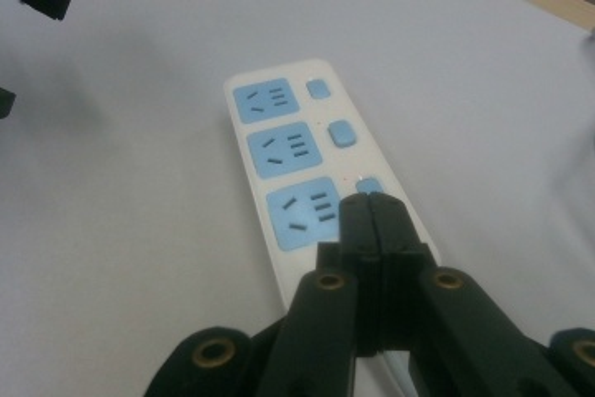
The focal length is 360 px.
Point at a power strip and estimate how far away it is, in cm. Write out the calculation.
Location: (314, 161)
Edge pixels: (253, 194), (383, 155)
Apparent size = √((383 − 253)² + (194 − 155)²) = 136 px
Actual size ≈ 7.0 cm
Distance = focal length × actual size / apparent size = 360 × 7.0 / 136 = 18.5 cm
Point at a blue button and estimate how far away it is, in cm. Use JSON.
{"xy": [342, 136], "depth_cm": 19.5}
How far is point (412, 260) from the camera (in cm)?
8.0
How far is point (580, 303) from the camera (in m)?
0.177
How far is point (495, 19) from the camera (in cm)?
32.1
